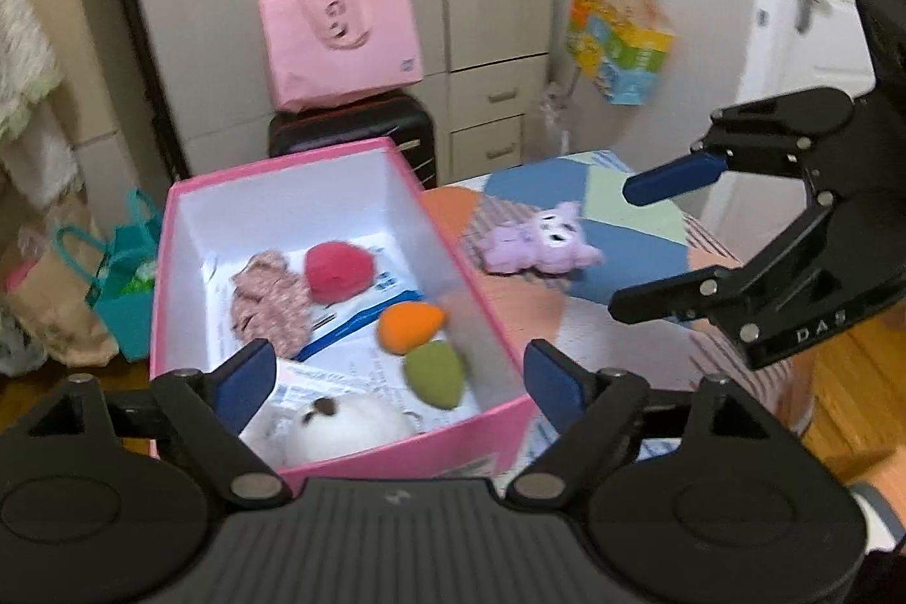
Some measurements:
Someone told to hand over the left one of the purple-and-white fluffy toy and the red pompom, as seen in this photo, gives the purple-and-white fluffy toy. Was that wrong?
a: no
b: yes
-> b
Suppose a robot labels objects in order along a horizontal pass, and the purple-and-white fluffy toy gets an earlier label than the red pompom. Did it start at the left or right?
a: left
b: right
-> b
